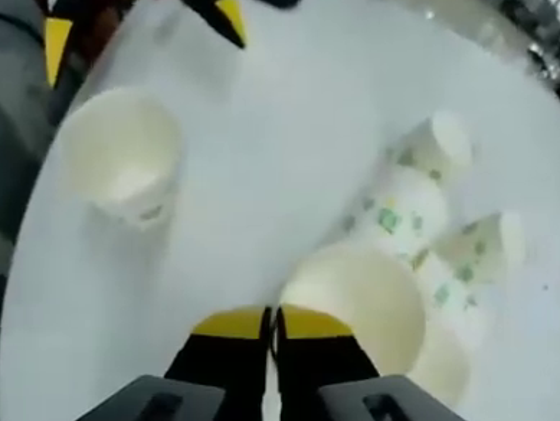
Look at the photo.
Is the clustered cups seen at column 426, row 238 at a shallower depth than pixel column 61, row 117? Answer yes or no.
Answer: yes
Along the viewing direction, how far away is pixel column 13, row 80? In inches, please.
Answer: 6.9in
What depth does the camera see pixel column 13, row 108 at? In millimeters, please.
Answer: 182mm
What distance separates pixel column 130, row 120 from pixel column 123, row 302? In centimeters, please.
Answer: 12.3cm
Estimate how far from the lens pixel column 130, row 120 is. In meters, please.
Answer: 0.161m
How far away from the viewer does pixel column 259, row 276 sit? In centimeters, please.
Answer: 22.0cm
